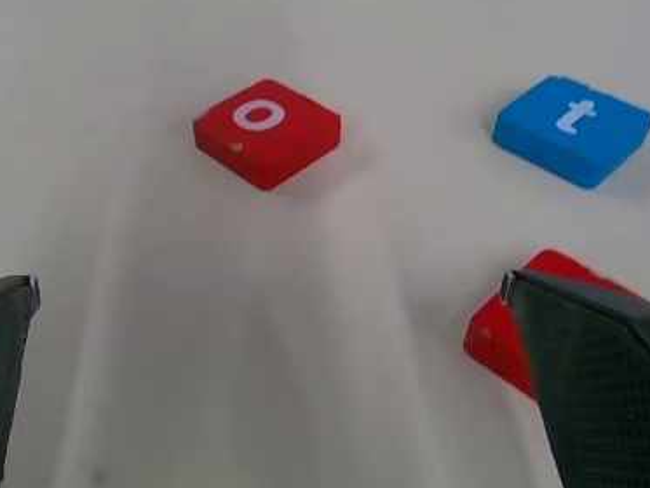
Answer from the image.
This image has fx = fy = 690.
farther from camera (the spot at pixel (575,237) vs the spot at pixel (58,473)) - the spot at pixel (575,237)
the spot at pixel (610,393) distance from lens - 8 centimeters
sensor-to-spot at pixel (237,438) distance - 13 centimeters
